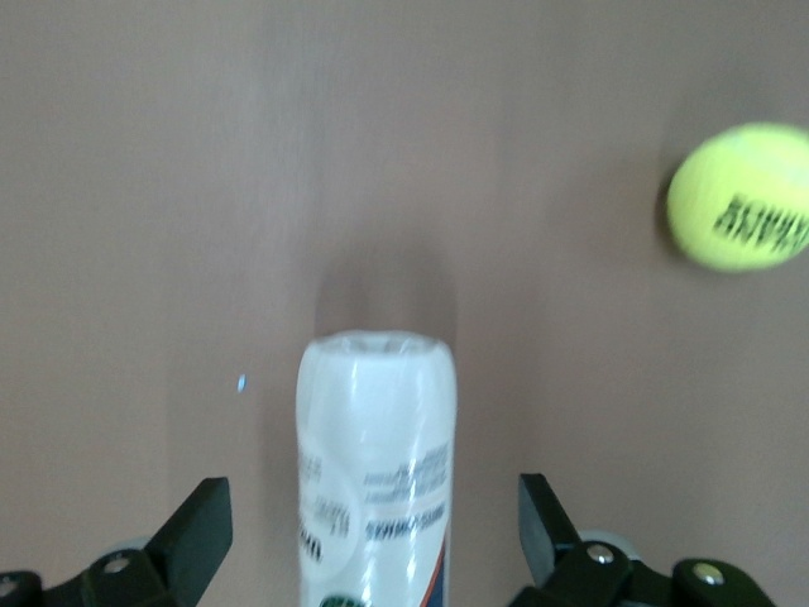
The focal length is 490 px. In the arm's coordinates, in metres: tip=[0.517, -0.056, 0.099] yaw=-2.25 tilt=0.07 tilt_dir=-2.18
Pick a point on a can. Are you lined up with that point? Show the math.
Can: pixel (377, 392)
Where the gripper would land: (373, 438)
Offset right in the picture ≈ 0.002 m
Offset up in the picture ≈ 0.020 m
Picture right, in the arm's axes = (cos(yaw), sin(yaw)) = (cos(-2.25), sin(-2.25)) = (-0.628, -0.778)
Picture up, in the arm's axes = (-sin(yaw), cos(yaw)) = (0.778, -0.628)
Move = offset right · picture right + offset up · picture up = 0.002 · (-0.628, -0.778) + 0.020 · (0.778, -0.628) = (0.014, -0.014) m
New position = tip + move = (0.517, -0.056) + (0.014, -0.014) = (0.531, -0.070) m
Length of the move = √(0.014² + (-0.014)²) = 0.01980 m
Lined up (within 0.02 m)? 0.01980 < 0.02, so yes
